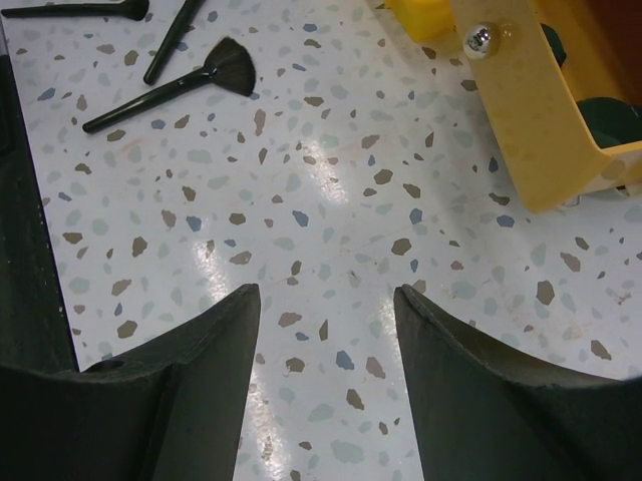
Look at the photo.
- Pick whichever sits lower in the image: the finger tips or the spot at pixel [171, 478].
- the spot at pixel [171, 478]
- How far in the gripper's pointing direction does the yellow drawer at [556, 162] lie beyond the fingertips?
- ~9.4cm
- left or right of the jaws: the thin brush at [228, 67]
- left
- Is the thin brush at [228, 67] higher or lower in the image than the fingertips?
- higher
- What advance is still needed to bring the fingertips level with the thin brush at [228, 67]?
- ~32.7cm
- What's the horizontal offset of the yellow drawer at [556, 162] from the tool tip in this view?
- right 12.8cm
